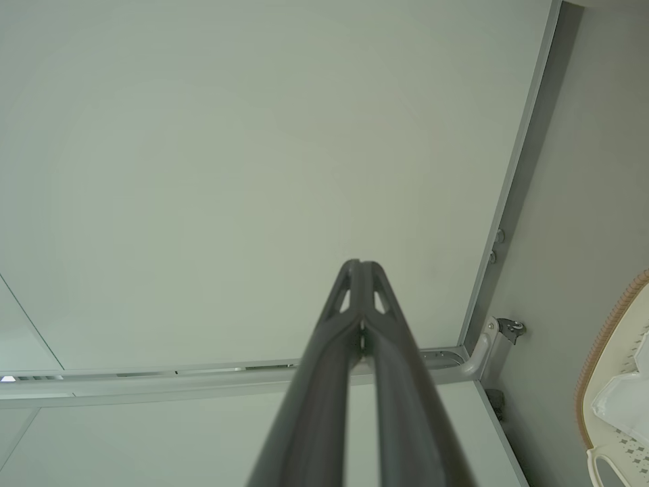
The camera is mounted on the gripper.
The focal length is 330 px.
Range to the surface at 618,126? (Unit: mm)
517 mm
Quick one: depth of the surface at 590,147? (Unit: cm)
57.9 cm
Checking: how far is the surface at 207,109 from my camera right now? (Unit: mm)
627 mm
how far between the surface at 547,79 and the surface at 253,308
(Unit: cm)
82.3 cm
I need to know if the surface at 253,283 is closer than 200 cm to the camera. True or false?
True
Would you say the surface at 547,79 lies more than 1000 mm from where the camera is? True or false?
False
